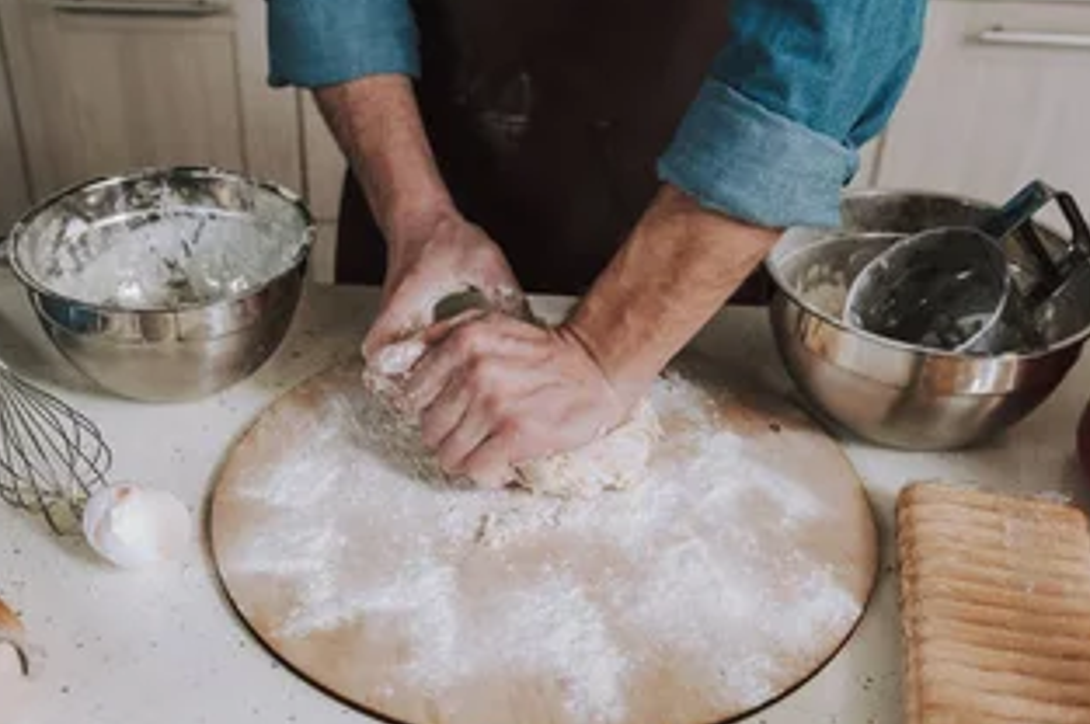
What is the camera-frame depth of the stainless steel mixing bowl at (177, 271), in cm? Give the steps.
Edge pixels: (4, 249), (313, 249)
True span parallel to the image plane ~ 25.6 cm
Apparent span = 313 - 4 = 309 px
Focal length ~ 1350 px
Distance from the camera = focal length * true span / apparent span = 1350 * 25.6 / 309 = 111.8 cm
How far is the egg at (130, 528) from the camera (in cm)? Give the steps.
Edge pixels: (80, 528), (194, 528)
True span parallel to the image plane ~ 7.5 cm
Apparent span = 194 - 80 = 114 px
Distance from the camera = focal length * true span / apparent span = 1350 * 7.5 / 114 = 88.8 cm
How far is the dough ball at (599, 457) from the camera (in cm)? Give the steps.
Edge pixels: (517, 487), (656, 411)
True span parallel to the image plane ~ 11.2 cm
Apparent span = sqrt((656 - 517)**2 + (487 - 411)**2) = 158 px
Distance from the camera = focal length * true span / apparent span = 1350 * 11.2 / 158 = 95.7 cm
